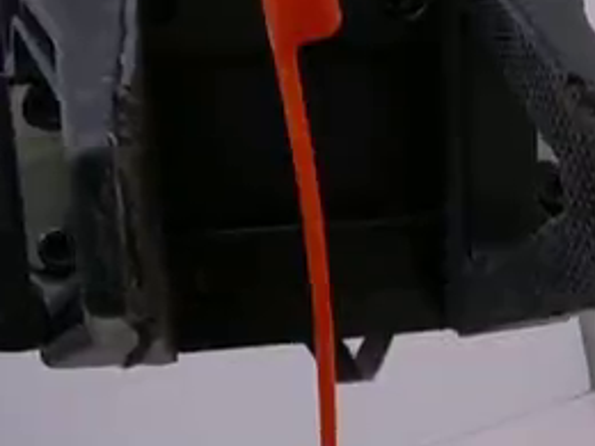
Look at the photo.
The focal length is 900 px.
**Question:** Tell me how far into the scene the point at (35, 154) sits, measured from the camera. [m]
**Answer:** 0.143 m

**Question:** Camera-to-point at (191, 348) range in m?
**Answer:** 0.155 m

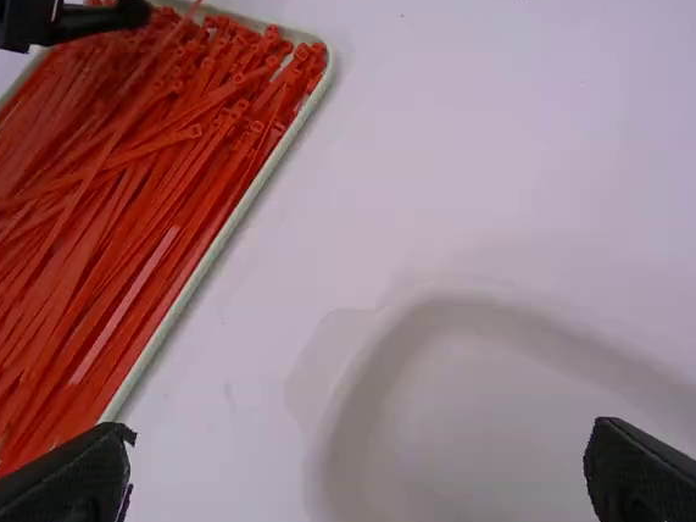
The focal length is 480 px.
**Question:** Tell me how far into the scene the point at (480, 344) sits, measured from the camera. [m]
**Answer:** 0.250 m

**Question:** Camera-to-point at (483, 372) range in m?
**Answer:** 0.246 m

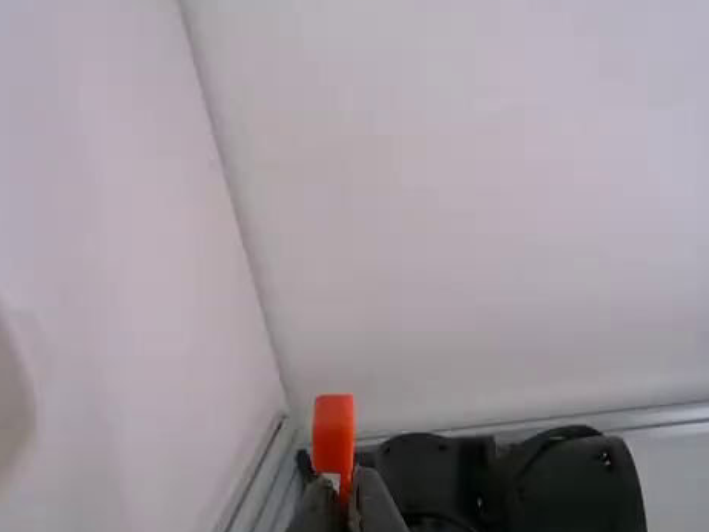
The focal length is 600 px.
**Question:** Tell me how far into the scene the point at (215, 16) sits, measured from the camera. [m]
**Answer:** 0.889 m

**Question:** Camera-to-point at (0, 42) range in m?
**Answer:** 0.503 m

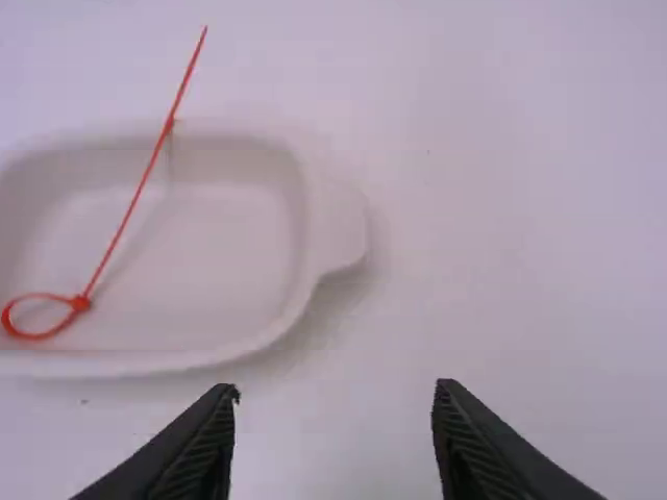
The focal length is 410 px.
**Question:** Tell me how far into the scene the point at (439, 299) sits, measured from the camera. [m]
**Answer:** 0.228 m

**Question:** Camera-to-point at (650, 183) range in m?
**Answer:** 0.263 m

